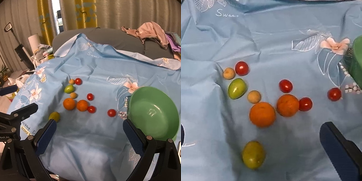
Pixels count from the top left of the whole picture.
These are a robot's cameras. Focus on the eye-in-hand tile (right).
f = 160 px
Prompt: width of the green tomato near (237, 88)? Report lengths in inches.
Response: approximately 1.8 in

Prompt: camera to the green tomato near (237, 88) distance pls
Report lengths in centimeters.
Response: approximately 32.5 cm

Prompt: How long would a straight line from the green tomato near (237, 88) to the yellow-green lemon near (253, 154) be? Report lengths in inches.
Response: approximately 5.5 in

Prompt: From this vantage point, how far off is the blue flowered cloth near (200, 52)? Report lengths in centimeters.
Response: approximately 44.3 cm

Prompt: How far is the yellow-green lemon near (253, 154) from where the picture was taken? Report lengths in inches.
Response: approximately 9.0 in

